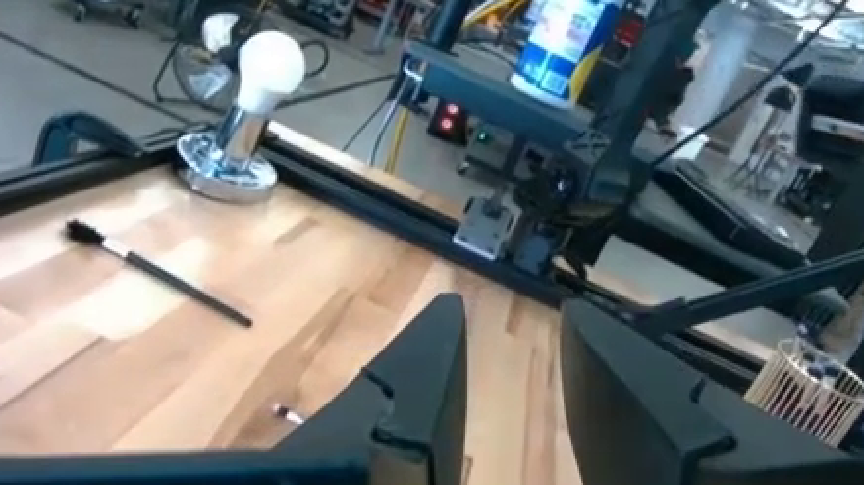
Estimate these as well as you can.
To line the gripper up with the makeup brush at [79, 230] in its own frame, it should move 11.1 in left and 4.2 in down.
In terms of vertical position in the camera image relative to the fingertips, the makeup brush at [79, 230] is further up.
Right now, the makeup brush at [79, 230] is 17.2 in from the gripper tips.
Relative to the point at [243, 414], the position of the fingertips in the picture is higher.
